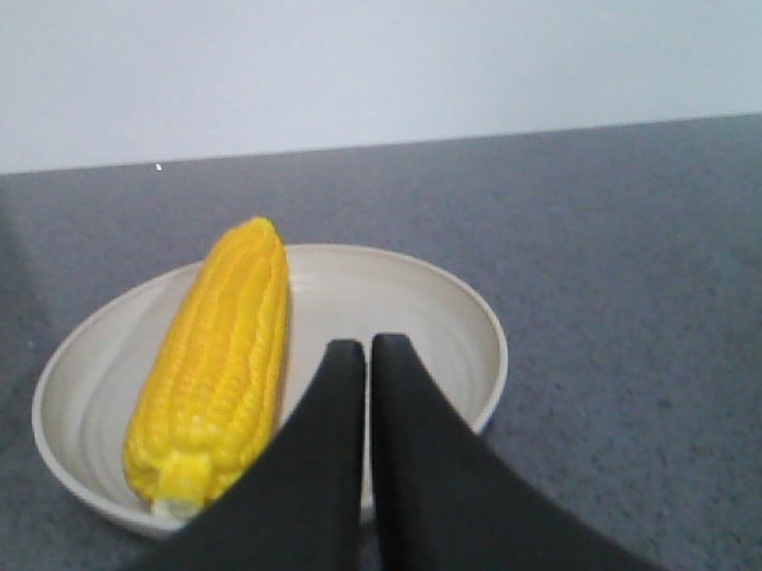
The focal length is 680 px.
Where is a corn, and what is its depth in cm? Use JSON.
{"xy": [201, 426], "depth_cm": 22.4}
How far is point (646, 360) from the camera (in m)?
0.315
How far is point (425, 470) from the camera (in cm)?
7.5
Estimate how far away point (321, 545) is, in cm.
6.2
